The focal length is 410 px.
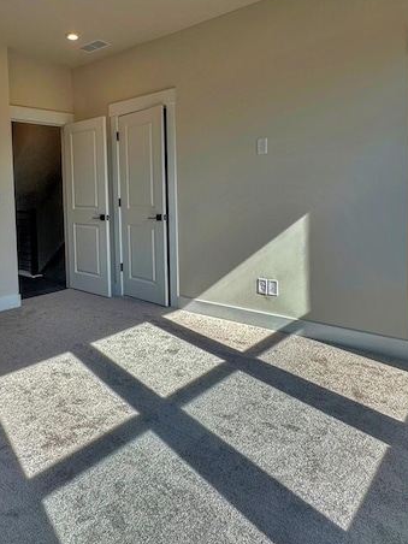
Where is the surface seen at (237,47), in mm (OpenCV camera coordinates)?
(278, -1983, 3439)

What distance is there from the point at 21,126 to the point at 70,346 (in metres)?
3.65

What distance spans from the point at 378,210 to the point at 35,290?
395 cm

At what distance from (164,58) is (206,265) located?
2.14 metres

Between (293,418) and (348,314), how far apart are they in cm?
124

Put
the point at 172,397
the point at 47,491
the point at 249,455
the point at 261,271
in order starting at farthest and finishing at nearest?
the point at 261,271
the point at 172,397
the point at 249,455
the point at 47,491

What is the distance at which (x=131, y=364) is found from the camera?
2.95 m

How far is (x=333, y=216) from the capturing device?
3.29 metres

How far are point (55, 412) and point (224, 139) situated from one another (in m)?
2.62

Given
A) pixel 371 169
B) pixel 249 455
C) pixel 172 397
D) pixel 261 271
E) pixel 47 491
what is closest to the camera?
pixel 47 491

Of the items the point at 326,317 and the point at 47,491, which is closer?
the point at 47,491

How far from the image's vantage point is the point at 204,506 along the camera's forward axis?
1.76 metres

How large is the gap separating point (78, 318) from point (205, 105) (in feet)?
7.81

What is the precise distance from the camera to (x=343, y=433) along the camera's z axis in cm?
229

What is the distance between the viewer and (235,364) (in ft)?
9.95

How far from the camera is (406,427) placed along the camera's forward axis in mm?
2383

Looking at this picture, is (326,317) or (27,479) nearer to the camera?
(27,479)

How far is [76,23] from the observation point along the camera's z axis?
3.30m

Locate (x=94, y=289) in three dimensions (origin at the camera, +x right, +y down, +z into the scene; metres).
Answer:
(-1.37, 0.18, 4.88)

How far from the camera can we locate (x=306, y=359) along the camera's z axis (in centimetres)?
316

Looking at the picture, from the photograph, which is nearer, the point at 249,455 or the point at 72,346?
the point at 249,455

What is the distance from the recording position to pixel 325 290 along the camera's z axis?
3426mm

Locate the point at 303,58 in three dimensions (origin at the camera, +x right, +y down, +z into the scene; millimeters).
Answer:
(751, -1681, 3152)
